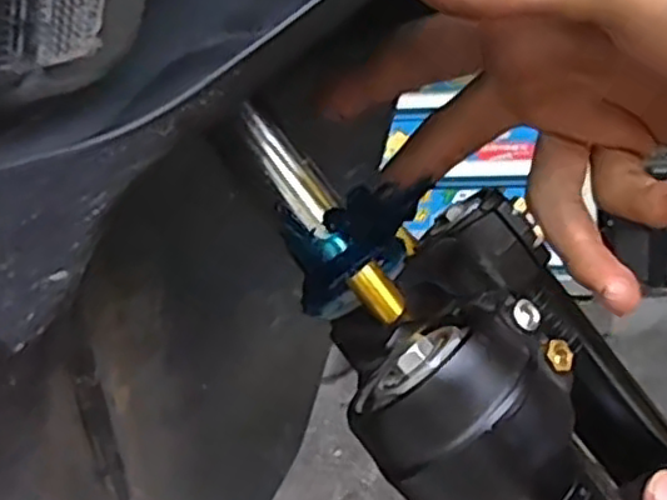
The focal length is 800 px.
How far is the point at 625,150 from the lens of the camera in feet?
0.855

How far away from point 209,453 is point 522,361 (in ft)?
1.045

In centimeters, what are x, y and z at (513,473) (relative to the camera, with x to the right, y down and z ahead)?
(5.4, 6.6, 22.8)

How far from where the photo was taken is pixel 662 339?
1365mm

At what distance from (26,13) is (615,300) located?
0.557 feet

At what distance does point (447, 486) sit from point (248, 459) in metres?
0.333

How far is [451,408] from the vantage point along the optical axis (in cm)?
22.6

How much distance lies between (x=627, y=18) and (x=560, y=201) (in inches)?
2.91

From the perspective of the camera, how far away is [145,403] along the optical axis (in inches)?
17.77

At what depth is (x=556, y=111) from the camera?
0.258 m

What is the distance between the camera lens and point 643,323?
140.7cm

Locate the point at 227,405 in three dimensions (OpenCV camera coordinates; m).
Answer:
(-0.065, 0.100, 0.520)

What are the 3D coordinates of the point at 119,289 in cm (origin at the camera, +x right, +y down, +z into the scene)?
(-10.7, 2.1, 42.8)

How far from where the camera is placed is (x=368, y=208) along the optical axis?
0.303m

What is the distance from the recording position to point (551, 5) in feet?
0.654

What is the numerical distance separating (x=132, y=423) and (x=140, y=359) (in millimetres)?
34

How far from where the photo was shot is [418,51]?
0.821ft

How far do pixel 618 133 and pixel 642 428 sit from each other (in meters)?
0.215
